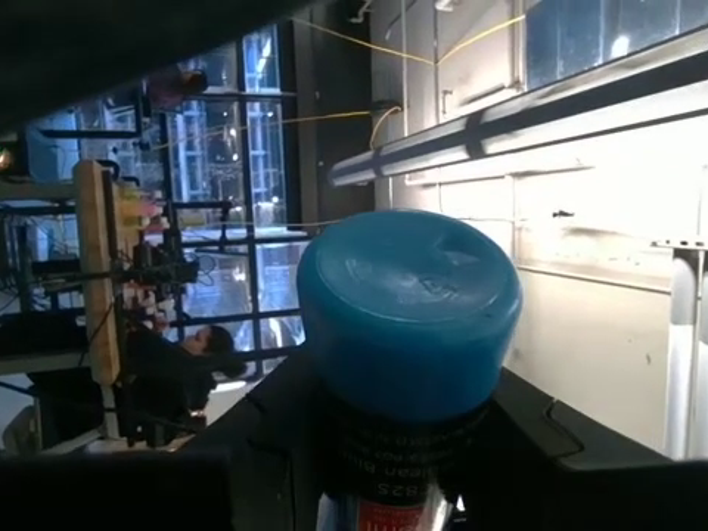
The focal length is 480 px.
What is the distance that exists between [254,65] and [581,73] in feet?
10.36

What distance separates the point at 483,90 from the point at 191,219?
2.09m

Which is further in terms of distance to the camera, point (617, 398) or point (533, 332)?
point (533, 332)

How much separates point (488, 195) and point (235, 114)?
215.6cm

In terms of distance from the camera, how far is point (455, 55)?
334.7cm

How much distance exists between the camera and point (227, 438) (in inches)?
2.41

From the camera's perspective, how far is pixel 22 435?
1888 millimetres

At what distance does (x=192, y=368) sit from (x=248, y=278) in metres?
1.82

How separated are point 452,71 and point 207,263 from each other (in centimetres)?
224.0

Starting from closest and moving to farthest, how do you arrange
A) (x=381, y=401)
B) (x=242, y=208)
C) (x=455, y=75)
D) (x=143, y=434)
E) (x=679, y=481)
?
(x=679, y=481), (x=381, y=401), (x=143, y=434), (x=455, y=75), (x=242, y=208)

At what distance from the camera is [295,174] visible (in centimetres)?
409.8

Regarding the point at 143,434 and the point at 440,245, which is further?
the point at 143,434

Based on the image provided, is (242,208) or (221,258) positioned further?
(242,208)

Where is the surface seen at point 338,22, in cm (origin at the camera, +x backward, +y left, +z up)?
(-435.1, 14.1, 220.7)

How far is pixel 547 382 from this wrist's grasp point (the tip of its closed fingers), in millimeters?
3075

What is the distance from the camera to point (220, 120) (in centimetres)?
387.7

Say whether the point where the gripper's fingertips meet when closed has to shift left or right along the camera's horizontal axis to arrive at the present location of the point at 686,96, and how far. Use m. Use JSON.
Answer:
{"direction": "right", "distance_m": 0.816}

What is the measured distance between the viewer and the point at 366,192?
442.5cm

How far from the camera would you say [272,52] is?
13.499 ft

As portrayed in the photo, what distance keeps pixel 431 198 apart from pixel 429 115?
2.161ft

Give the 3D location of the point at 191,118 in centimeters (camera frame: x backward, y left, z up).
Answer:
(-378.1, 129.1, 116.3)

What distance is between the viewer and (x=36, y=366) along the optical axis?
5.180 feet

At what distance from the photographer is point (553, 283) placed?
2768 millimetres

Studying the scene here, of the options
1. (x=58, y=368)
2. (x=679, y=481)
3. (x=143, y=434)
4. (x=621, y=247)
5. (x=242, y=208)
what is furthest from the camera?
(x=242, y=208)

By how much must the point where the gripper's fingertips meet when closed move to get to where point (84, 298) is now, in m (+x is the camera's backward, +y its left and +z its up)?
(-1.451, 0.897, -0.089)

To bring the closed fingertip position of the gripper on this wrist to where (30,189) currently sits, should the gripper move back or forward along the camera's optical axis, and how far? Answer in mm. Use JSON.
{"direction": "forward", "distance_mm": 1369}

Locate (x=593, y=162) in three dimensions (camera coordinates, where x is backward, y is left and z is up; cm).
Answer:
(-241.3, -121.0, 51.7)
